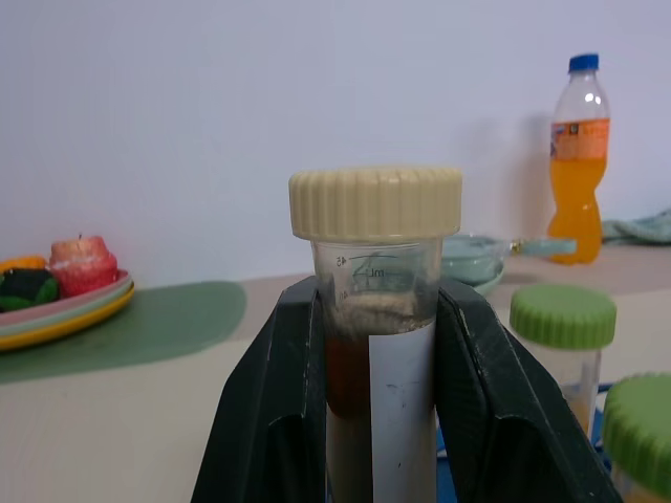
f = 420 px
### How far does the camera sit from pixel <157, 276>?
roughly 56.2 centimetres

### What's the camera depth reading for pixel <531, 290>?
roughly 15.8 centimetres

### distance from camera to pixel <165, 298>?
roughly 52.6 centimetres

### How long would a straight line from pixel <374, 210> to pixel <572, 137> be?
roughly 50.9 centimetres

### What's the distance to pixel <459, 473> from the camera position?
roughly 6.9 centimetres

